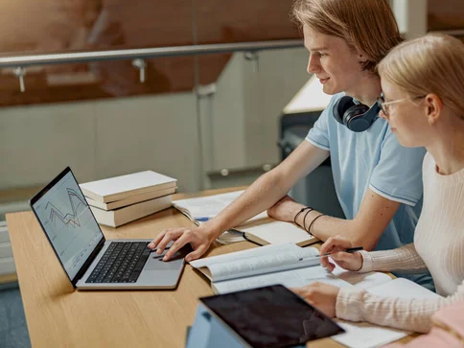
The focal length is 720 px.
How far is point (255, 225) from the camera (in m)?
1.905
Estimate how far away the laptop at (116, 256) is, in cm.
161.2
